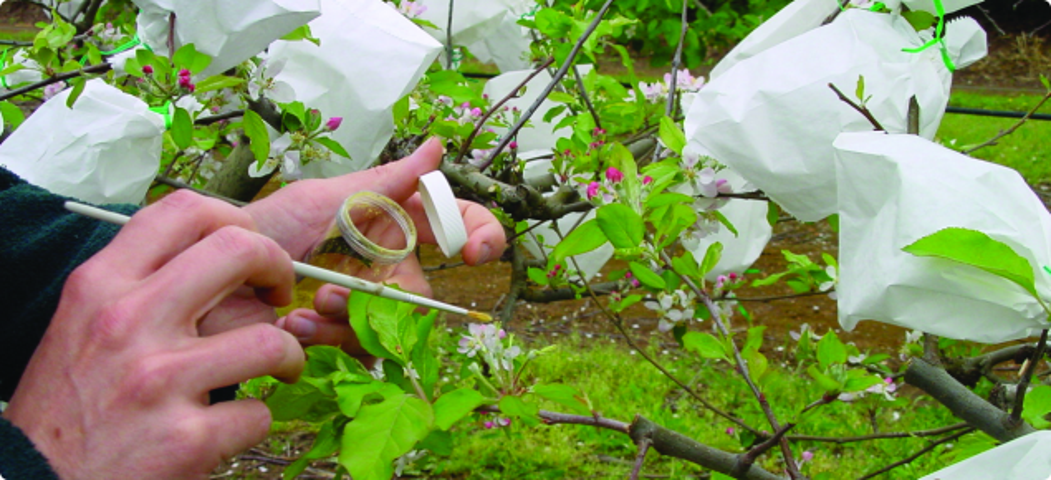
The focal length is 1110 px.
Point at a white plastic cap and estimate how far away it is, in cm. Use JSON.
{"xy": [442, 212], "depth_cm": 50.7}
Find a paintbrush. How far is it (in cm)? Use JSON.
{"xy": [308, 268], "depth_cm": 42.9}
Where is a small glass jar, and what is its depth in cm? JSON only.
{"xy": [364, 239], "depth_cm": 47.1}
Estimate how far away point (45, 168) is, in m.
0.553
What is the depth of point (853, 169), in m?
0.420
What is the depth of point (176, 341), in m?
0.383
